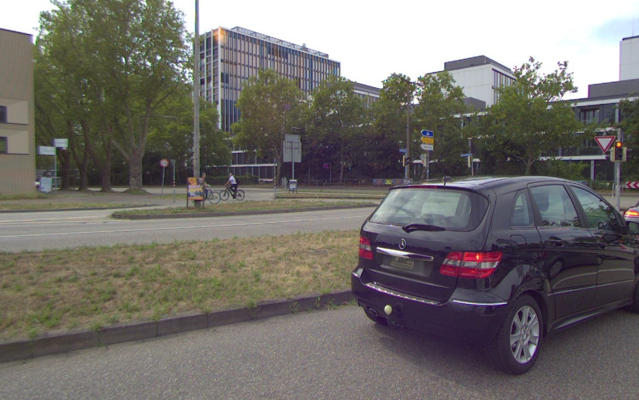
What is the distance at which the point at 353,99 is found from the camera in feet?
171

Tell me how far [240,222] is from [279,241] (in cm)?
458

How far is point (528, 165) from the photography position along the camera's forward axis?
43569 mm

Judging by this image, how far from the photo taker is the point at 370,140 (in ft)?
179

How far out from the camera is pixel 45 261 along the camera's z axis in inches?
229

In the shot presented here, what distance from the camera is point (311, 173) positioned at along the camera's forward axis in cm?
6445

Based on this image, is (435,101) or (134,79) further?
(134,79)

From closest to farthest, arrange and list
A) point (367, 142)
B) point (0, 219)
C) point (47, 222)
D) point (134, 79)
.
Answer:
point (47, 222) < point (0, 219) < point (134, 79) < point (367, 142)

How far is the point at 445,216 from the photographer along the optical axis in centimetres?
519

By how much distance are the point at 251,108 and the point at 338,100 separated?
54.2 feet

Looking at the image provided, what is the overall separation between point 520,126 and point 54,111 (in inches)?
2430

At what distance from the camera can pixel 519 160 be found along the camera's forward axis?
43206 millimetres

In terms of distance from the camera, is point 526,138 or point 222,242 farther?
point 526,138

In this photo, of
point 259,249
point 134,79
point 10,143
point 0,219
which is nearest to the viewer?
point 259,249

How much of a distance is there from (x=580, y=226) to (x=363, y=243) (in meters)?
2.20

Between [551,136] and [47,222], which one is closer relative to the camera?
[47,222]

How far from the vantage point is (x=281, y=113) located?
211 ft

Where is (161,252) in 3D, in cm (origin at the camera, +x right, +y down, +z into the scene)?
(-237, 76, 659)

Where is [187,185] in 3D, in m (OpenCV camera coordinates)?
(-5.25, -0.58, 17.34)

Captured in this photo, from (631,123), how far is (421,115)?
63.4 feet

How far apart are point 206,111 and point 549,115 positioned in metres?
59.8

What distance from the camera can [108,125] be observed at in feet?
173

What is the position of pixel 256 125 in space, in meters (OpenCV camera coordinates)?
(-9.14, -10.53, 62.87)
